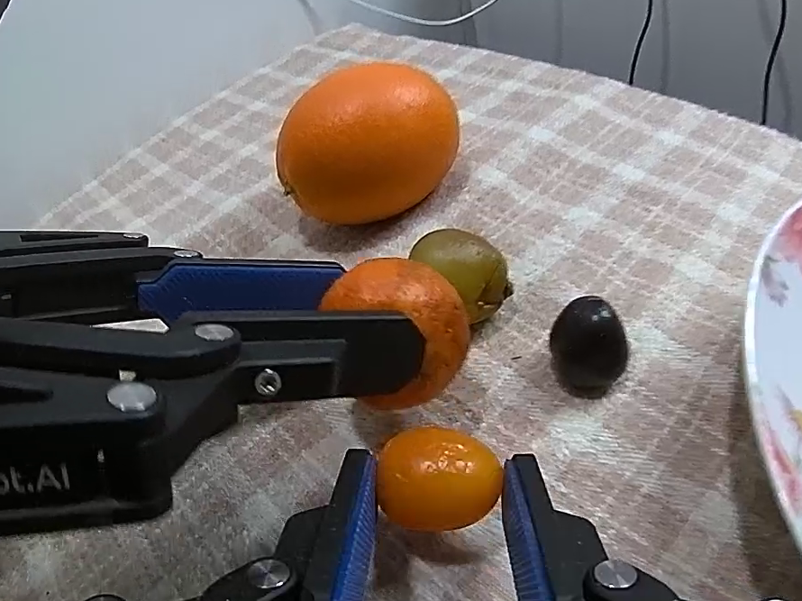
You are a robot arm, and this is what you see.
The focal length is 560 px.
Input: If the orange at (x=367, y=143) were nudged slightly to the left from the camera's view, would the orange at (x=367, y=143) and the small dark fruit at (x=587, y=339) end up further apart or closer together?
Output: Further apart.
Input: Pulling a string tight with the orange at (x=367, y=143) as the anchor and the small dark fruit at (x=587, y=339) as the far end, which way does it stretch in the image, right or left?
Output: Right.
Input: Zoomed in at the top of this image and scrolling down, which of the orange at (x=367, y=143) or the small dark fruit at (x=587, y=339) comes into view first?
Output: The orange.
